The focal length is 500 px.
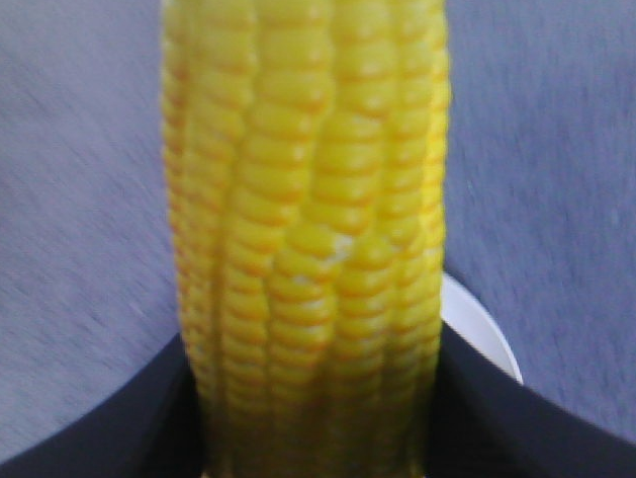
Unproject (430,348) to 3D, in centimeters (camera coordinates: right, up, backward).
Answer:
(2.0, -2.0, -9.3)

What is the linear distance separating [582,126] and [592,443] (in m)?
0.321

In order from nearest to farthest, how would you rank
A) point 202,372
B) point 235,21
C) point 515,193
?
1. point 235,21
2. point 202,372
3. point 515,193

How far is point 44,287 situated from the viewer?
330 millimetres

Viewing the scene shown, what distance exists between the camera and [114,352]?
12.75 inches

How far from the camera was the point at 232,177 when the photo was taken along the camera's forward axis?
0.075 m

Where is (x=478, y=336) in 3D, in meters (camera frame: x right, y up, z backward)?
(0.096, -0.058, -0.306)

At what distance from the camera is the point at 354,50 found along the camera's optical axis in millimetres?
67

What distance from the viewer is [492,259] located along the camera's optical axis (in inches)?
12.79

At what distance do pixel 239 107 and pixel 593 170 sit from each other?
32.7 cm

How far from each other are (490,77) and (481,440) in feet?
1.040

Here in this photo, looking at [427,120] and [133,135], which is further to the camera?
[133,135]

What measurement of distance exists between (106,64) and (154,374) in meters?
0.324

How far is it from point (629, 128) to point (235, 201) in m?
0.348

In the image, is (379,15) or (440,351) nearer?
(379,15)

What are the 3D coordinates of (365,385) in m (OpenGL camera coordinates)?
(0.008, -0.025, -0.088)

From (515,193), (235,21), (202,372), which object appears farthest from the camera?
(515,193)

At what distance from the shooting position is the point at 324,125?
0.070m

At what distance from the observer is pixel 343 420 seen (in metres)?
0.090

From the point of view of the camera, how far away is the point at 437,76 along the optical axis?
0.244 feet

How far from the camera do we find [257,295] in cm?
8.1

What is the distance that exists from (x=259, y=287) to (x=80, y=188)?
303 millimetres

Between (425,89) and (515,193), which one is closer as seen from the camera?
(425,89)
